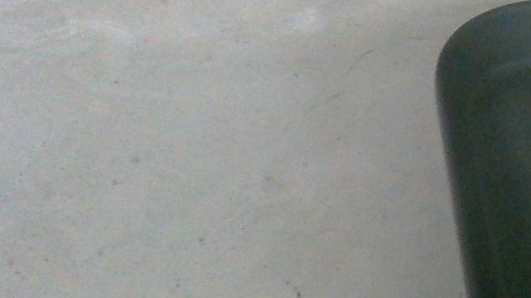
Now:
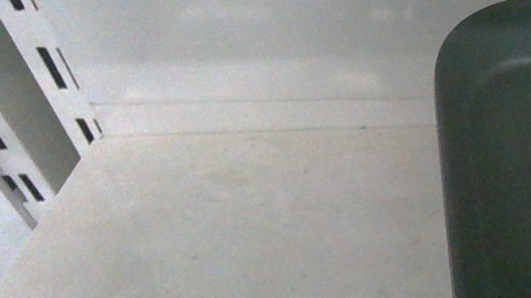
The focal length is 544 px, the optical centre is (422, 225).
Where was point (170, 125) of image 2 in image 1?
out of view
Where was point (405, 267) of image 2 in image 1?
[315, 139]
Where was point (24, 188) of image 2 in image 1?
out of view
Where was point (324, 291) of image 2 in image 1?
[170, 185]
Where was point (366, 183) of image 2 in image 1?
[259, 14]
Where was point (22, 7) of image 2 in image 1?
out of view
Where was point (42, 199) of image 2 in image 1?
out of view
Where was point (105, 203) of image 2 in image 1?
out of view
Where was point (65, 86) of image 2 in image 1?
out of view
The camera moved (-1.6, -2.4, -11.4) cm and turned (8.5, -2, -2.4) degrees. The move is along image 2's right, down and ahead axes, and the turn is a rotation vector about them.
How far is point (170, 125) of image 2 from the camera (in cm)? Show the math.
Same point in image 1: out of view, so can't triangulate
Depth by eye ≈ 35.8 cm
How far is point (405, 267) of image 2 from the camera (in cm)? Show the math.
Same point in image 1: (315, 139)
Lens distortion: small
Without the rotation = (315, 139) rotated by (-8.5, 2, 2.4) degrees = (338, 217)
Shift in x = 338 − 405 = -67 px
Pixels from centre = 338 − 422 = -84 px
Depth = (focal length × move right − pixels from centre × move ahead) / shift = (544 × (-1.6) − (-84) × (-11.4)) / (-67) = (-870.4 − 957.6) / (-67) = -1828 / (-67) = 27.3 cm
